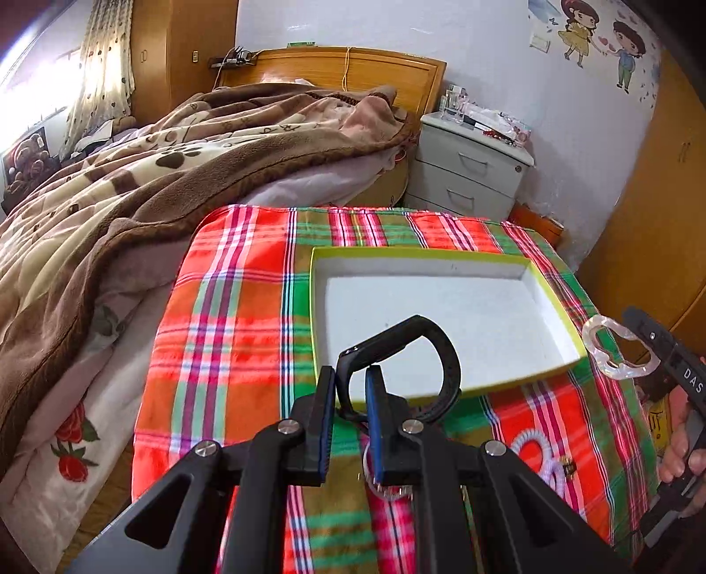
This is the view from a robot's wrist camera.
**Estimate the distance from the camera to the surface at (132, 259).
Options: 63 centimeters | 29 centimeters**
29 centimeters

**What is the distance between the camera and the surface at (175, 444)?
Options: 14 centimeters | 7 centimeters**
14 centimeters

**Q: distance between the surface at (404, 229) and the surface at (175, 444)?
Options: 51 centimeters | 34 centimeters | 22 centimeters**
34 centimeters

